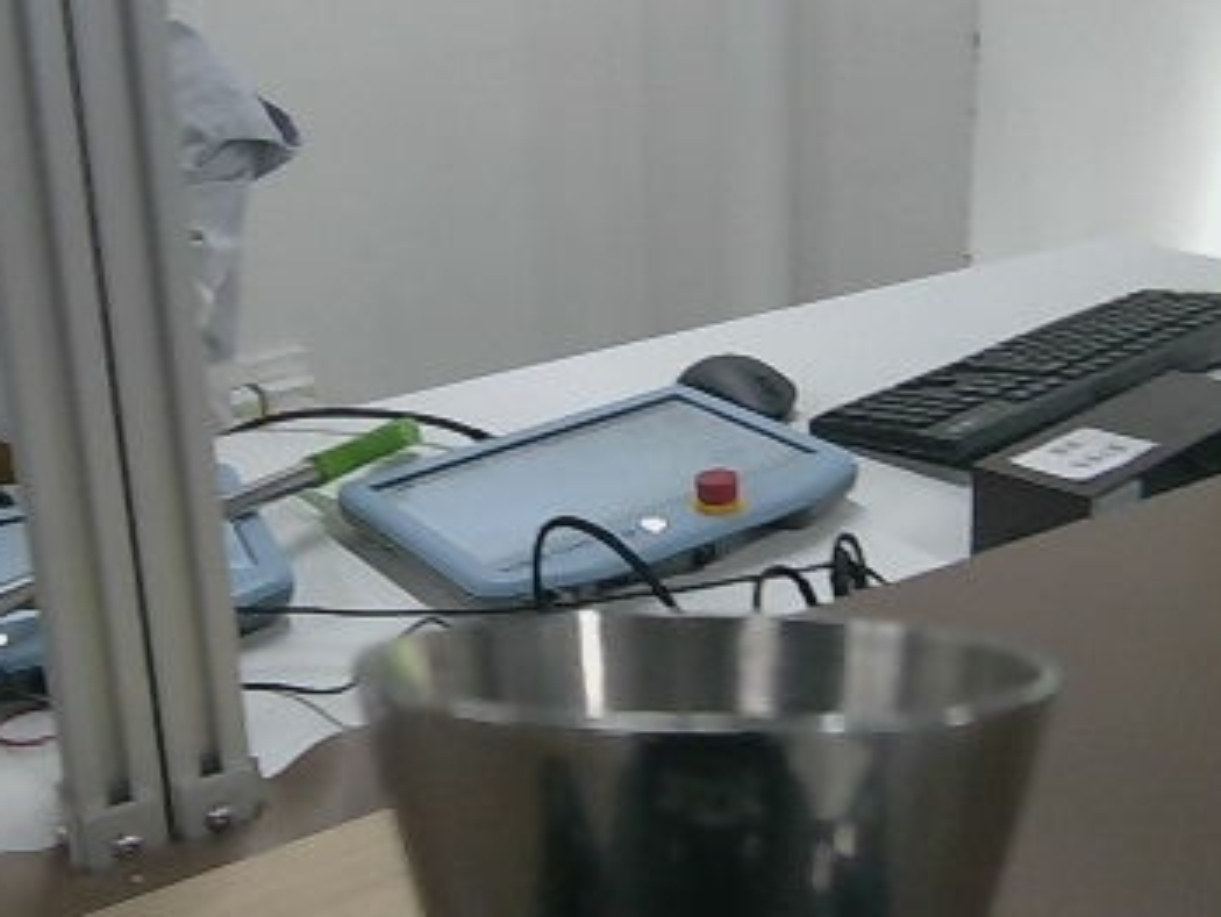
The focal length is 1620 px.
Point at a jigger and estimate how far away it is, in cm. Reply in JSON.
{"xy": [706, 901], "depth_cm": 17.0}
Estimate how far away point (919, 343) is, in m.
1.424
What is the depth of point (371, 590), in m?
1.013
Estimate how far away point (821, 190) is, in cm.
266.1
